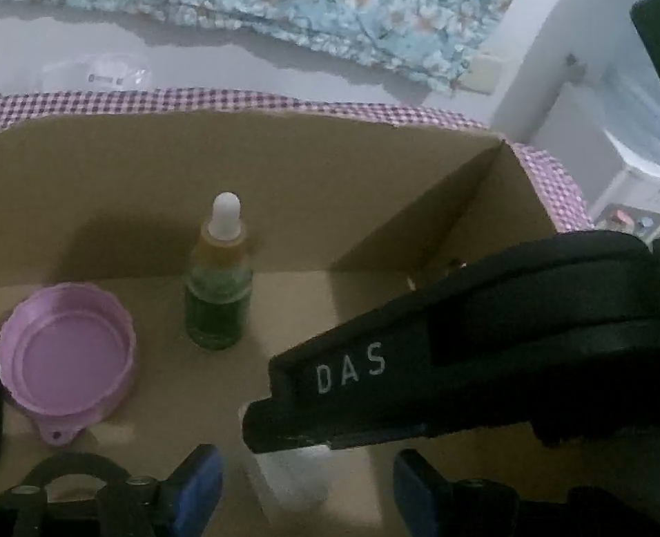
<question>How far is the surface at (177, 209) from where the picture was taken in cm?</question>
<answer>Roughly 24.7 centimetres</answer>
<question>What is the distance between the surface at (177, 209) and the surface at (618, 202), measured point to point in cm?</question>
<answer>Roughly 87.1 centimetres</answer>
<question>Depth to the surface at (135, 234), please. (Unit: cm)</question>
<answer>Roughly 25.3 centimetres</answer>
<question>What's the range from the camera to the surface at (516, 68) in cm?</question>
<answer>Roughly 90.9 centimetres</answer>
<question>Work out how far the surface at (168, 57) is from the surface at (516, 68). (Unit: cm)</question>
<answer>Roughly 63.9 centimetres</answer>
